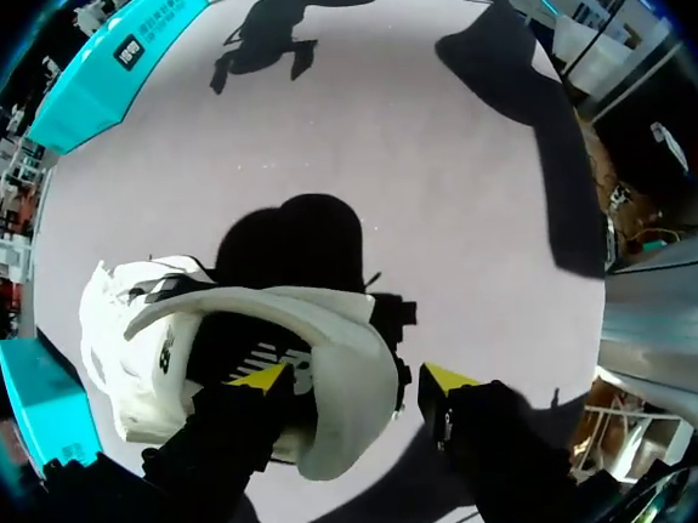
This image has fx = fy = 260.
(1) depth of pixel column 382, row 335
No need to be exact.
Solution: 18 cm
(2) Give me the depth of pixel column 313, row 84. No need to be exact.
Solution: 21 cm
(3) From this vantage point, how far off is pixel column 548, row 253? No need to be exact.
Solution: 18 cm
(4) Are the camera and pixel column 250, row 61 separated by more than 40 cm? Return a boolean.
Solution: false
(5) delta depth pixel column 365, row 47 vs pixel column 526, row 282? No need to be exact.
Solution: 4 cm
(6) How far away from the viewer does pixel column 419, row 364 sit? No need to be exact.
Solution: 17 cm
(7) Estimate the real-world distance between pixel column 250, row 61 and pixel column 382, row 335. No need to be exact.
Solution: 33 cm
